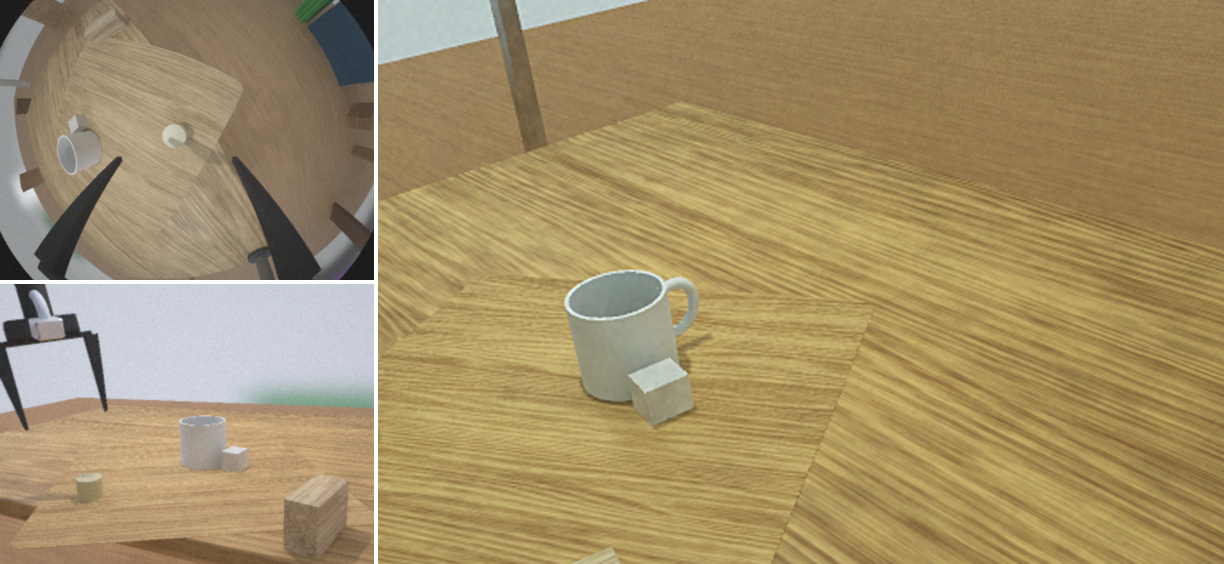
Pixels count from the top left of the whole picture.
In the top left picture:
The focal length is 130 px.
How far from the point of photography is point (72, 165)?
217mm

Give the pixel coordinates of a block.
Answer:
[77,123]

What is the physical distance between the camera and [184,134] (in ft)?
0.668

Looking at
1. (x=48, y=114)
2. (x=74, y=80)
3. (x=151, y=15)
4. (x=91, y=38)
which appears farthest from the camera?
(x=151, y=15)

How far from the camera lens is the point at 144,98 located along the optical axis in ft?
0.758

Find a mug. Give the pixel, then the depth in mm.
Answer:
(83,151), 199 mm

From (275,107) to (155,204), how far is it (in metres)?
0.979

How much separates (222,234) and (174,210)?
0.148 metres

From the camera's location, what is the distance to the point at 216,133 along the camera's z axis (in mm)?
228

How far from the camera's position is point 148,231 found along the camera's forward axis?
28.8cm

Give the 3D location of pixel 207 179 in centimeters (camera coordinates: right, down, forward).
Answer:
(4.0, 7.9, 24.5)

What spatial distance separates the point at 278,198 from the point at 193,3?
6.382ft

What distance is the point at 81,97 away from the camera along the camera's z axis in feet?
0.805

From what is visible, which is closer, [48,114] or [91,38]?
[91,38]

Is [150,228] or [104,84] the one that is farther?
[150,228]

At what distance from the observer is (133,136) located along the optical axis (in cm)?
24.5

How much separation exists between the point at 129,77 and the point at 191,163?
21.5 cm

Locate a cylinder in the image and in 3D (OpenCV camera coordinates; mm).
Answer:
[174,135], at (-19, -7, 206)

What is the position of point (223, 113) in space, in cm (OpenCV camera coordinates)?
(6.4, -4.8, 22.1)

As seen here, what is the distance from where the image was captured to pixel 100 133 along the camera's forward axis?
25.3 cm
